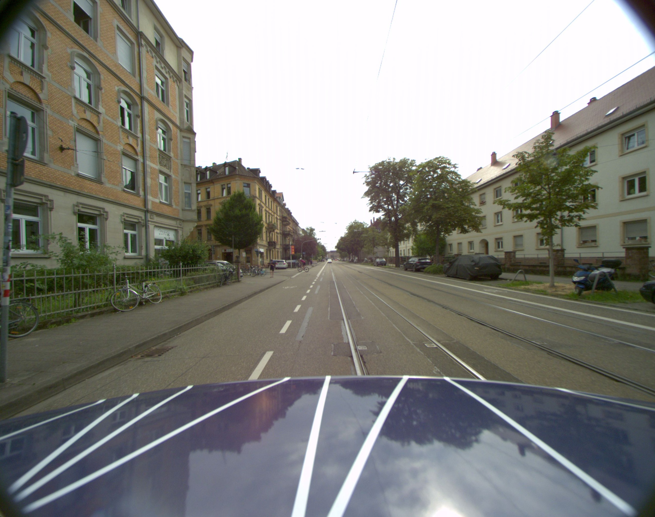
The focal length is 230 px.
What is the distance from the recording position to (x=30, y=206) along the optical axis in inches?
379

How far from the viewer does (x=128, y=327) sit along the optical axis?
5754 millimetres

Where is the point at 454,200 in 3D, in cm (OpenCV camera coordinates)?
(1046, -504, 1917)

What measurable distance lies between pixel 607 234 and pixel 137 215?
32117 mm

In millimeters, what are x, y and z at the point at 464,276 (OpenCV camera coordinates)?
(8956, 1039, 15166)

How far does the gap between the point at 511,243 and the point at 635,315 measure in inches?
861

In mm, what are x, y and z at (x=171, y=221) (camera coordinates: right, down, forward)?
(-12155, -3093, 17751)

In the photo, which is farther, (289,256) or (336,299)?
(289,256)

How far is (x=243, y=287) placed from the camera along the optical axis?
44.6ft

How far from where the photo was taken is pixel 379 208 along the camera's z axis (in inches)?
1167

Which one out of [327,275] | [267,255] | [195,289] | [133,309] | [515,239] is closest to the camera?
[133,309]

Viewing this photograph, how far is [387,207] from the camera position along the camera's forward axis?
3347 centimetres

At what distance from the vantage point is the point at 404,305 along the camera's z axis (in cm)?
781

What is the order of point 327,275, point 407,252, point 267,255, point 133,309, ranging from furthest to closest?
point 407,252, point 267,255, point 327,275, point 133,309

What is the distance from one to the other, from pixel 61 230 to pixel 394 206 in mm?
30199

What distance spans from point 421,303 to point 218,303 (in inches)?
297

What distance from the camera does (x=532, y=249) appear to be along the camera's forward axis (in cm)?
2238

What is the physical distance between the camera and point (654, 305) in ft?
21.0

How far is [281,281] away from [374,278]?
7.22 m

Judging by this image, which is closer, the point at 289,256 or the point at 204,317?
the point at 204,317

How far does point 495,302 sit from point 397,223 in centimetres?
2428

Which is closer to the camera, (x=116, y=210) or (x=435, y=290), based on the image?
(x=435, y=290)

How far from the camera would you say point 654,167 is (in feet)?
45.6
